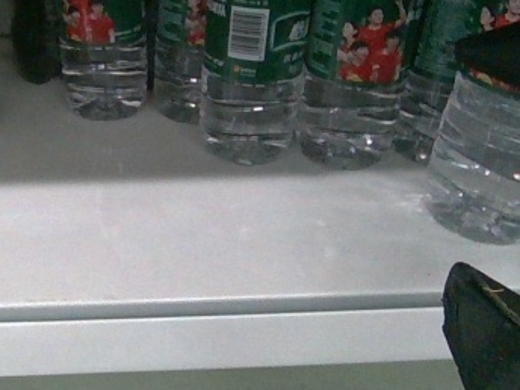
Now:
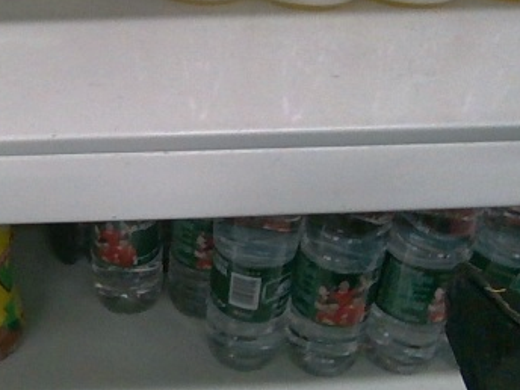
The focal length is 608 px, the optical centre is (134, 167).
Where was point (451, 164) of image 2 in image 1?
out of view
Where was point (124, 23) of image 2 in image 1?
out of view
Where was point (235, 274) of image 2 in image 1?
[235, 8]
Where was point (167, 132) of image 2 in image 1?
out of view
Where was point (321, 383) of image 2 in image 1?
[344, 175]
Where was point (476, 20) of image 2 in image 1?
out of view
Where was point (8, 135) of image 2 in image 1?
out of view
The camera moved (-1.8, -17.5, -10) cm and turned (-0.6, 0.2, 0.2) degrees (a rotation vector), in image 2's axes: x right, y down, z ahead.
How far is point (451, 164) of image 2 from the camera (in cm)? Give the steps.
Same point in image 1: out of view, so can't triangulate
Estimated depth ≈ 24.7 cm
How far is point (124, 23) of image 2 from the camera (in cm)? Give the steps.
Same point in image 1: out of view, so can't triangulate
Estimated depth ≈ 35.5 cm
